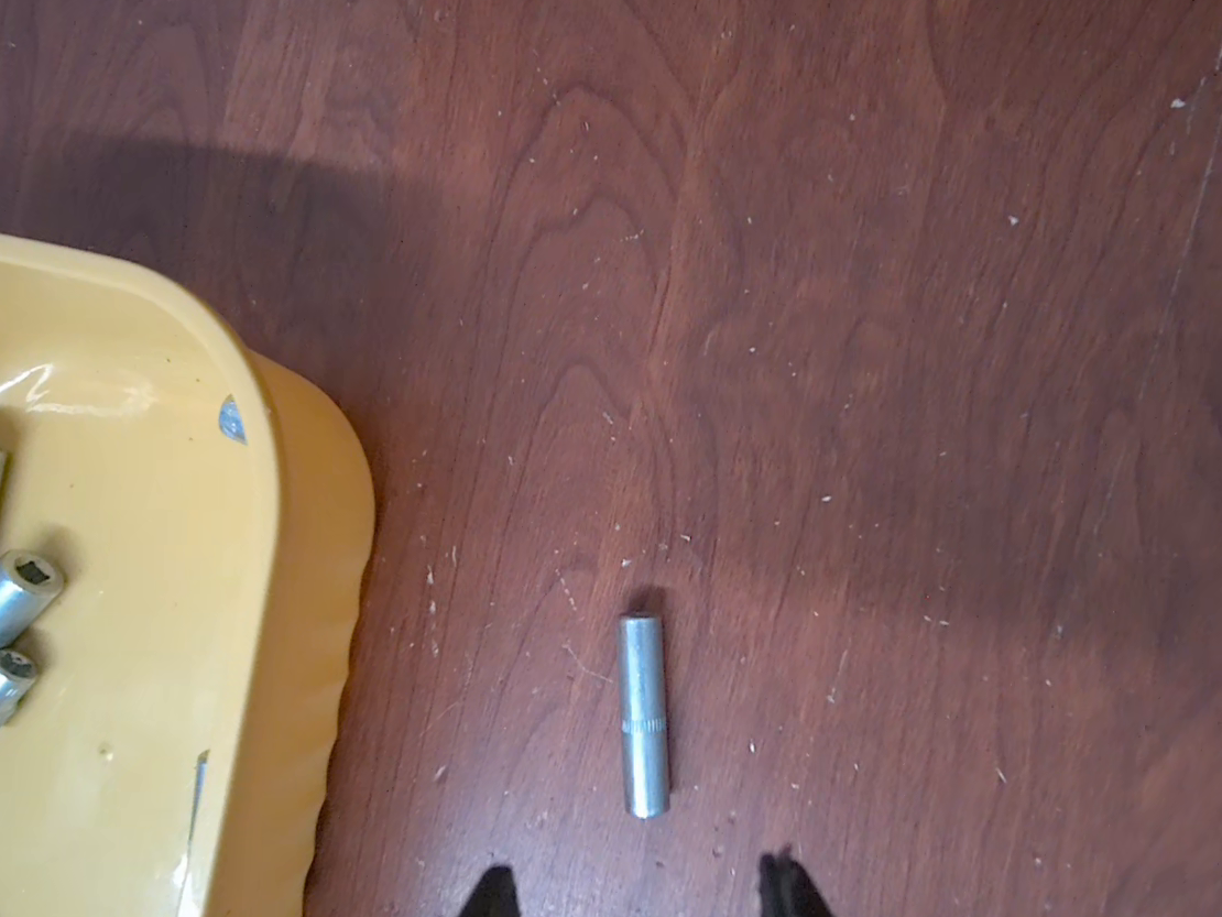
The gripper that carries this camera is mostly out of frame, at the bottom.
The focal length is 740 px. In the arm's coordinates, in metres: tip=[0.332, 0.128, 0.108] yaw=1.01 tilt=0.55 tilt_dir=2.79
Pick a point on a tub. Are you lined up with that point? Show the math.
Tub: pixel (304, 480)
Going straight down, the gripper lands at: (708, 735)
Gap right in the image: about -0.083 m
Gap up in the image: about 0.057 m
Image right, in the arm's axes = (cos(yaw), sin(yaw)) = (cos(1.01), sin(1.01)) = (0.532, 0.847)
Image up, in the arm's axes = (-sin(yaw), cos(yaw)) = (-0.847, 0.532)
Move = gap right * image right + gap up * image up = -0.083 * (0.532, 0.847) + 0.057 * (-0.847, 0.532) = (-0.092, -0.040) m
New position = tip + move = (0.332, 0.128) + (-0.092, -0.040) = (0.240, 0.088) m
Distance to move = sqrt((-0.092)^2 + (-0.040)^2) = 0.100 m
Lined up (within 0.02 m)? 0.100 >= 0.02, so no
